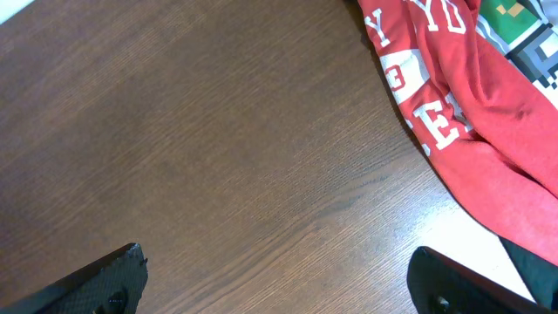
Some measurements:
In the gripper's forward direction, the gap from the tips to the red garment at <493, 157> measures 0.199 m.
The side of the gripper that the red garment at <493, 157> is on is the right.
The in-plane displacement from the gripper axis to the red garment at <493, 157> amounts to 0.228 m to the right and 0.053 m down.
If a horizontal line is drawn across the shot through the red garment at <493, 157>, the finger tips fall below it.
